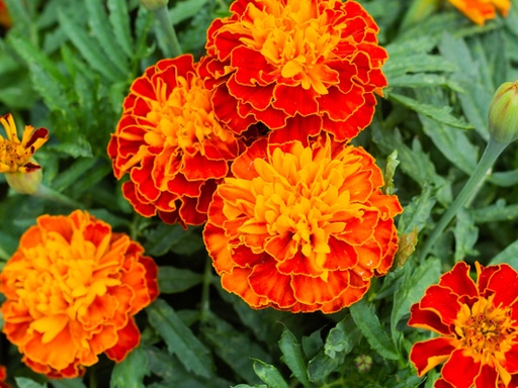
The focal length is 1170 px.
1. Checking: how far is the flower cluster at pixel (269, 149) from the green stem at pixel (465, 192) (inches)? Answer in JSON.
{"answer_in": 2.0}
2. how far point (309, 225) from point (291, 27)
(Unit: inches) Answer in JSON.
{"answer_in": 2.0}
3. Tell me how far it is between point (135, 267) and point (163, 243). (Unit: inches) Answer in JSON.
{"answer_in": 0.7}
4. how far away is point (309, 225) from the camera in this shot
(Unit: inches) Answer in JSON.
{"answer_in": 10.8}
5. Would you say point (163, 243) is behind the flower cluster at pixel (269, 149), depth-wise, from the camera's view? Answer in JSON.
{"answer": true}
6. Can you tell how far the green stem at pixel (465, 192) is from the camera (inches)? Answer in JSON.
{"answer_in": 11.5}
7. What distance separates point (291, 27) from the camera (inches)? Answer in JSON.
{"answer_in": 11.3}
